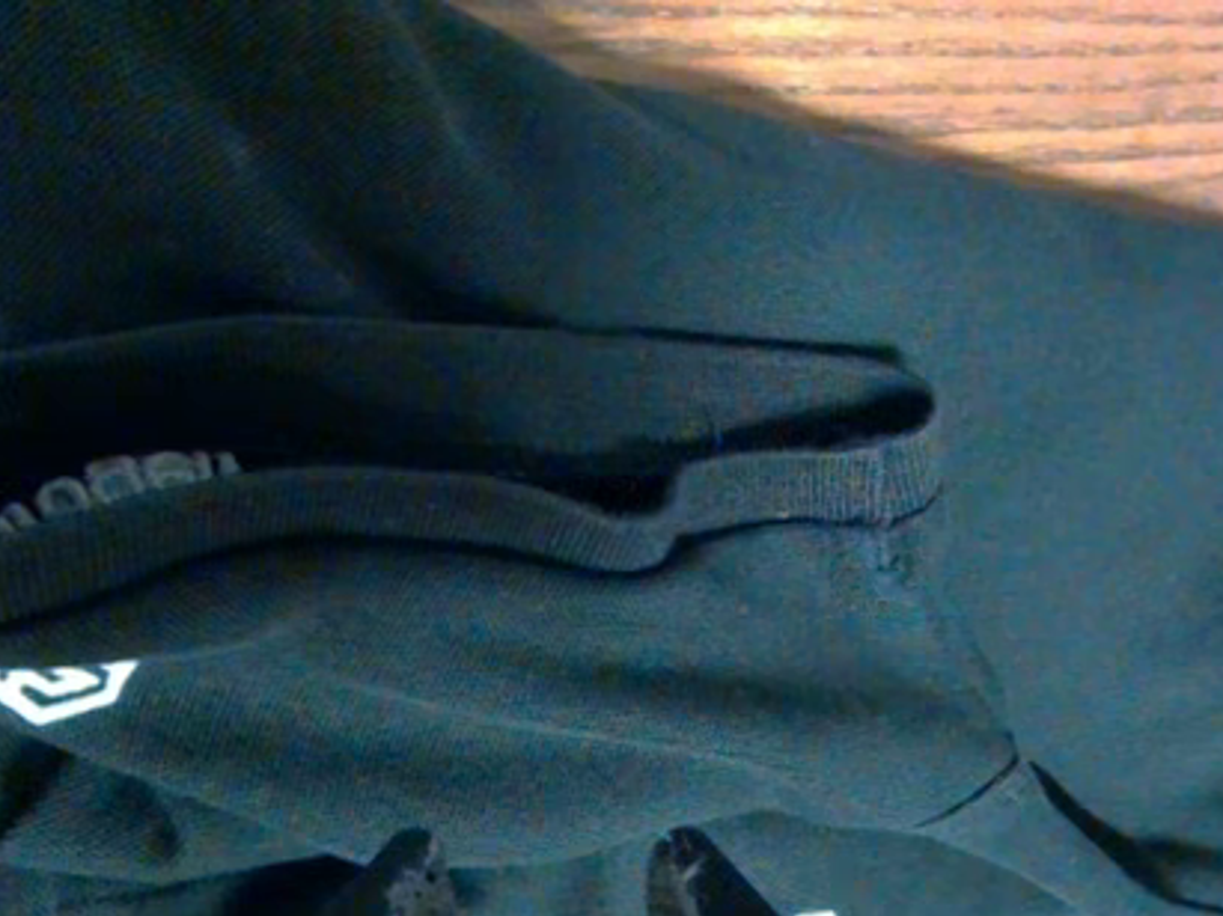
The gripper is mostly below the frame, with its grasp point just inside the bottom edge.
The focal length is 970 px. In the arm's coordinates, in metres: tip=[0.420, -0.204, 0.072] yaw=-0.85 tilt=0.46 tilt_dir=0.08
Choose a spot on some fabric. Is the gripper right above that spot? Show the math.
Fabric: at (328, 432)
Where the gripper would land: (445, 727)
Error right in the image ≈ -0.016 m
Error up in the image ≈ 0.044 m
Image right, in the arm's axes = (cos(yaw), sin(yaw)) = (cos(-0.85), sin(-0.85)) = (0.660, -0.751)
Image up, in the arm's axes = (-sin(yaw), cos(yaw)) = (0.751, 0.660)
Move = error right × image right + error up × image up = -0.016 × (0.660, -0.751) + 0.044 × (0.751, 0.660) = (0.022, 0.041) m
Goal = tip + move = (0.420, -0.204) + (0.022, 0.041) = (0.442, -0.163) m
Length of the move = √(0.022² + 0.041²) = 0.047 m
Lined up (within 0.02 m)? 0.047 ≥ 0.02, so no
